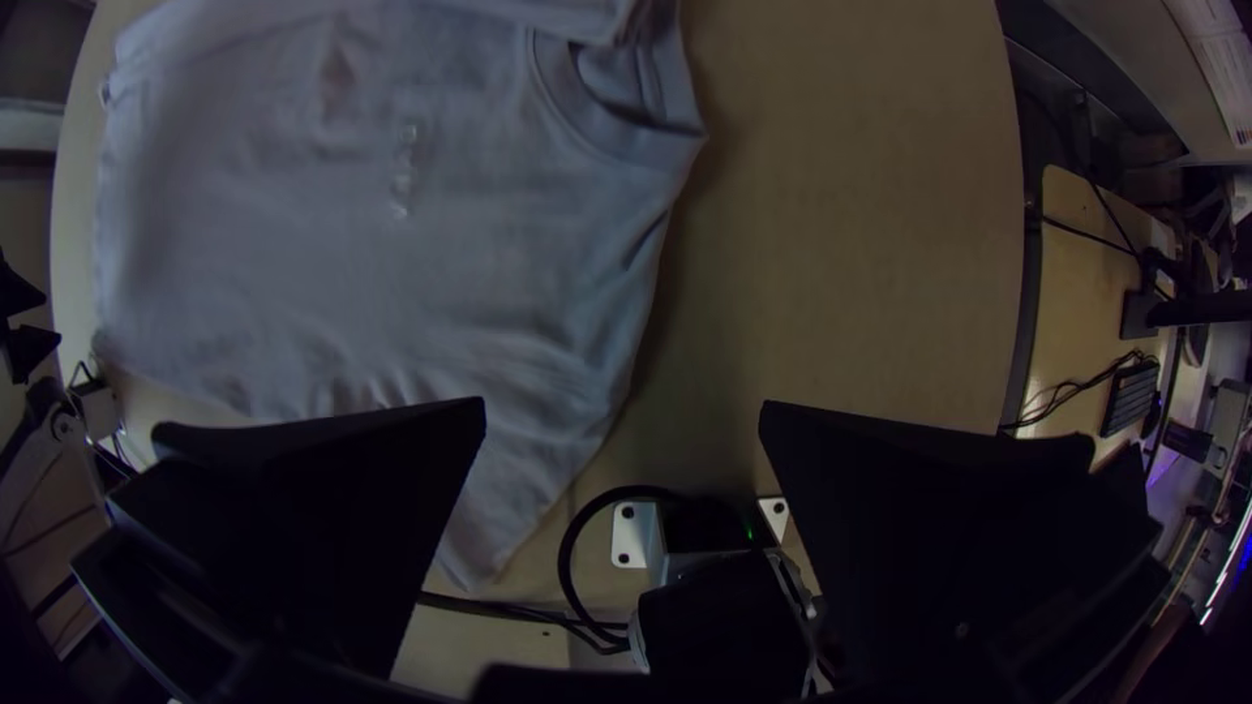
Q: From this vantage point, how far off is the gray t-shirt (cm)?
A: 23.0 cm.
